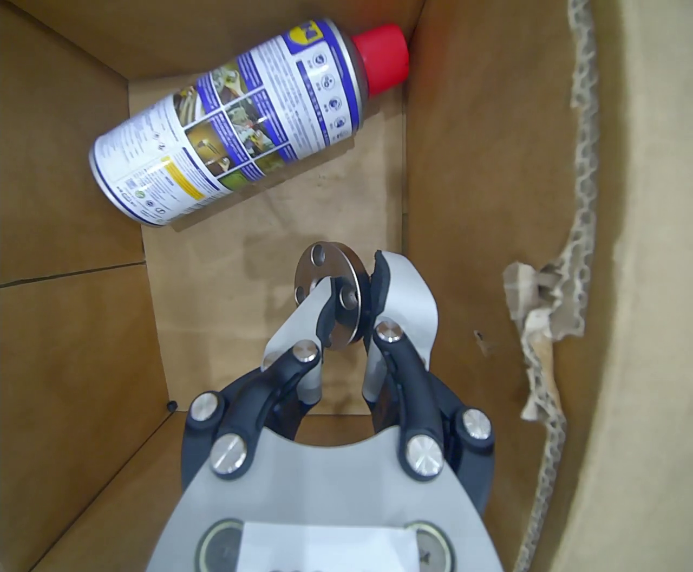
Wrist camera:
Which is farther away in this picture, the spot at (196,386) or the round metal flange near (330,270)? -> It's the spot at (196,386).
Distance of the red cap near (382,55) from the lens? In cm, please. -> The depth is 14.3 cm.
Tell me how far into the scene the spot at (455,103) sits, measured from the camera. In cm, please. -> Around 10.7 cm.
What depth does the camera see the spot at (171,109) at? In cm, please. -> Somewhere near 13.7 cm.
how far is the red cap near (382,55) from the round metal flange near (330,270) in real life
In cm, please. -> ~13.2 cm
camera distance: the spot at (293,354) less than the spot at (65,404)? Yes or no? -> Yes
